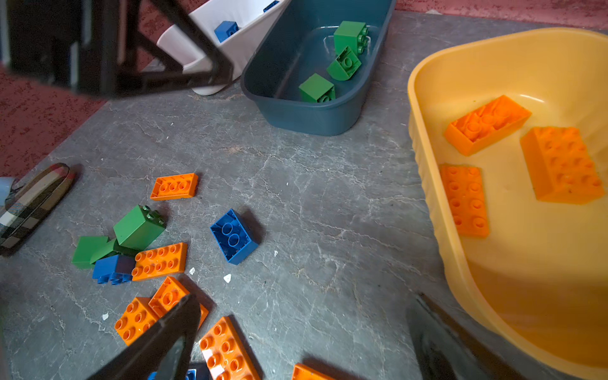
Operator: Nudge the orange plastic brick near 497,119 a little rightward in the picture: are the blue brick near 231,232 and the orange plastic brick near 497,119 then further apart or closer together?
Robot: further apart
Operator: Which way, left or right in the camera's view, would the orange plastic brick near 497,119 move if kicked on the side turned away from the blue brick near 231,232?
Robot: left
